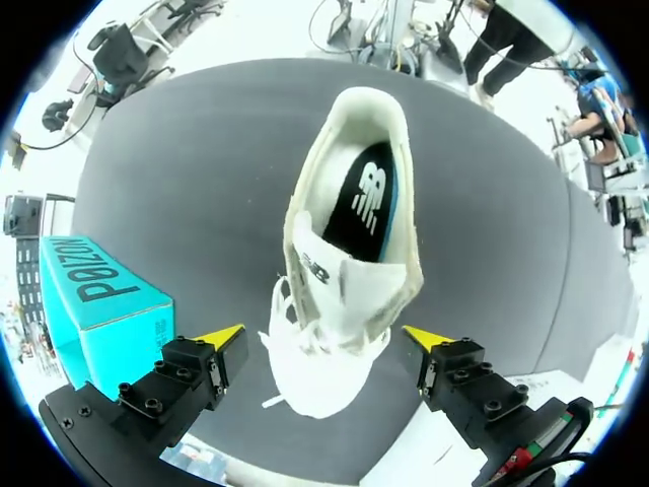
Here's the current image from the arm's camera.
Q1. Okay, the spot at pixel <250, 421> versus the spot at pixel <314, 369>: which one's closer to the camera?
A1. The spot at pixel <314, 369>.

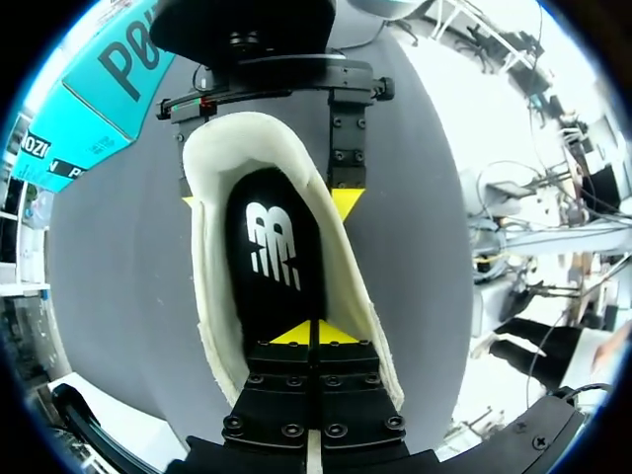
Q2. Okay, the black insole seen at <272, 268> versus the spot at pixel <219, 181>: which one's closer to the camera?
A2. The spot at pixel <219, 181>.

